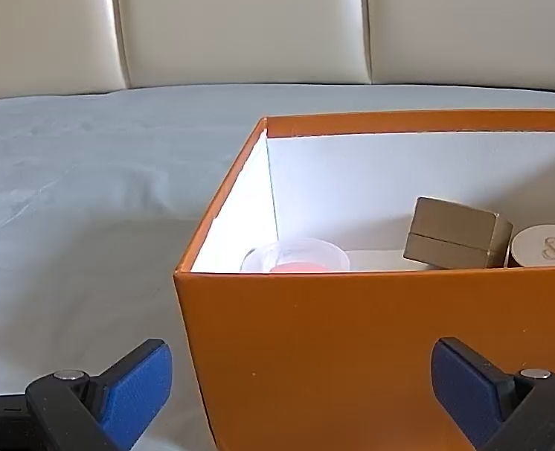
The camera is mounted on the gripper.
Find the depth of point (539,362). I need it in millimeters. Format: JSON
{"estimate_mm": 213}
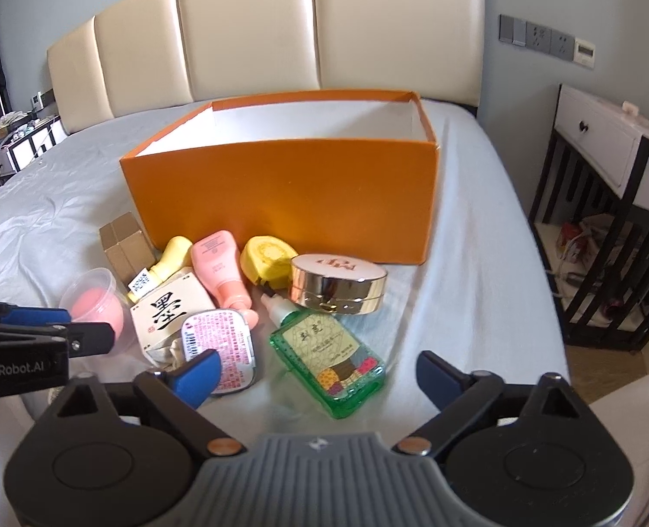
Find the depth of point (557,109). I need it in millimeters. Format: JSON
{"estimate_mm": 719}
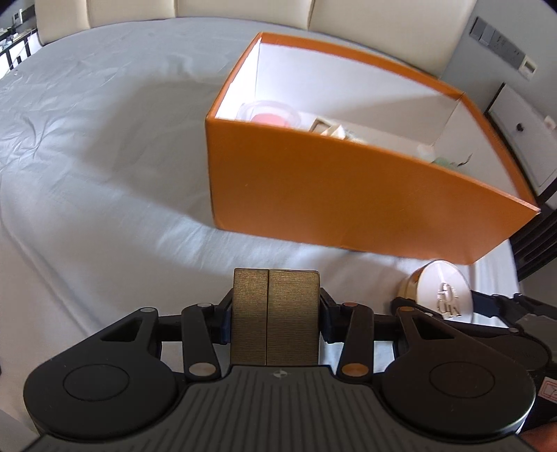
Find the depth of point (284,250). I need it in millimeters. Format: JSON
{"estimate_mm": 232}
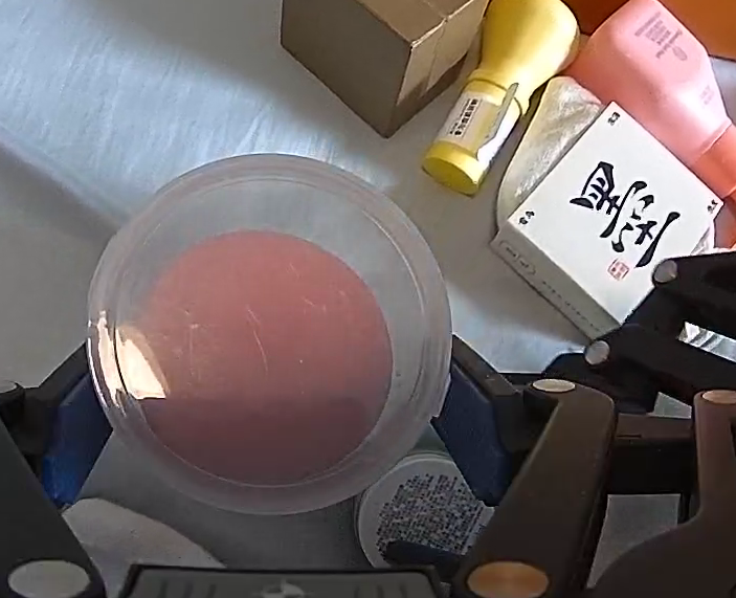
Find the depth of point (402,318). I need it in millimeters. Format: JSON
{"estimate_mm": 126}
